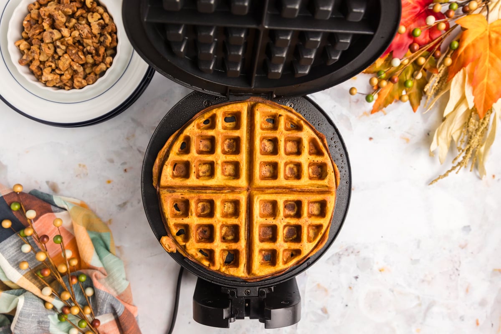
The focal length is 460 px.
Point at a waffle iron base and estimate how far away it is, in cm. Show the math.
Location: (186, 115)
Edges: (142, 174), (350, 183)
Span in the image = sqrt((350 - 142)^2 + (183 - 174)^2) = 208 px
True span ≈ 21.1 cm
Depth = focal length * true span / span in the image = 460 * 21.1 / 208 = 46.7 cm
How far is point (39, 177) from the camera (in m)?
0.548
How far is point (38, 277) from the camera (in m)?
0.517
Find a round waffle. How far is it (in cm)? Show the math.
Location: (246, 189)
Edges: (158, 192), (337, 185)
Span in the image = sqrt((337 - 158)^2 + (192 - 185)^2) = 179 px
True span ≈ 18.0 cm
Depth = focal length * true span / span in the image = 460 * 18.0 / 179 = 46.3 cm
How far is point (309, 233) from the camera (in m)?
0.470
